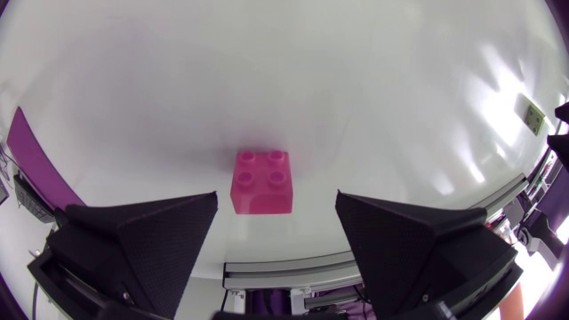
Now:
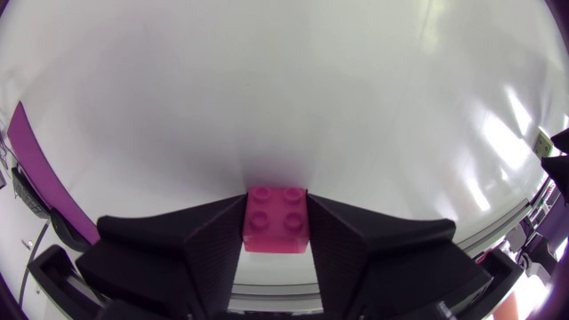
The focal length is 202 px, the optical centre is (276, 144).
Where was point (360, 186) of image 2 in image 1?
[341, 152]
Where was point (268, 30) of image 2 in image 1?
[239, 15]
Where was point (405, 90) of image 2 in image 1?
[373, 57]
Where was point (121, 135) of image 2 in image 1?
[119, 122]
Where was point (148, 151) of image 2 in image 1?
[144, 134]
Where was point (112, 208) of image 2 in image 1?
[114, 196]
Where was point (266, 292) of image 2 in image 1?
[267, 269]
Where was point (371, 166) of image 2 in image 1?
[349, 132]
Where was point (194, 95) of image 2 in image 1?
[181, 77]
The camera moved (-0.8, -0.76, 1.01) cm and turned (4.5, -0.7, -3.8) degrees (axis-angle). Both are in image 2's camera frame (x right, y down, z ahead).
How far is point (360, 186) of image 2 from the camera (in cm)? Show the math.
Match in image 1: (341, 152)
Lens distortion: too large to triangulate
Depth ≈ 11.0 cm
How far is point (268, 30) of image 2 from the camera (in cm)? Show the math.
Match in image 1: (239, 15)
Lens distortion: too large to triangulate
Depth ≈ 6.6 cm
